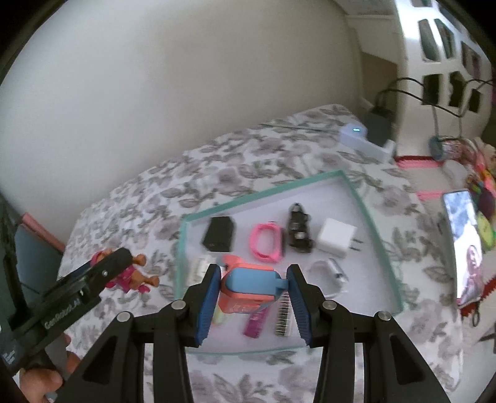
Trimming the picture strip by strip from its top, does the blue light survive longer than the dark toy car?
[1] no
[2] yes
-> 1
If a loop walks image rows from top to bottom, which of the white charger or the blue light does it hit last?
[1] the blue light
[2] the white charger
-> 2
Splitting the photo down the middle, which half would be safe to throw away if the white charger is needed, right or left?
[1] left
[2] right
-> 1
